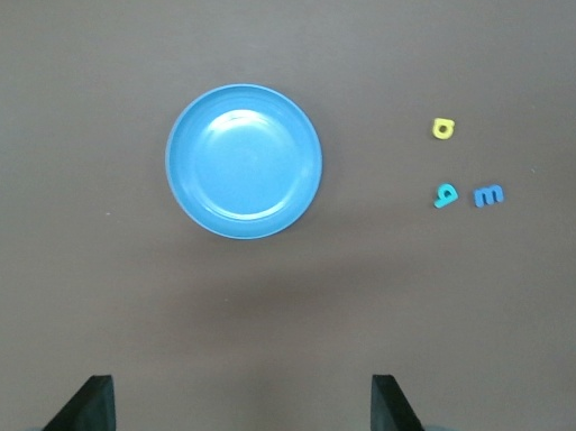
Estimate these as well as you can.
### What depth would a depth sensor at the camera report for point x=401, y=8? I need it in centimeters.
~54.5 centimeters

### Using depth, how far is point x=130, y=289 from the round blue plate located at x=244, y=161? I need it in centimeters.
~24.6 centimeters

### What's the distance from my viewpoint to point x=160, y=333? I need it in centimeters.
~62.5 centimeters

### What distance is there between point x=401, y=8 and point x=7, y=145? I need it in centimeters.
~54.2 centimeters

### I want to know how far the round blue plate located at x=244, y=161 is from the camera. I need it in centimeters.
~57.1 centimeters

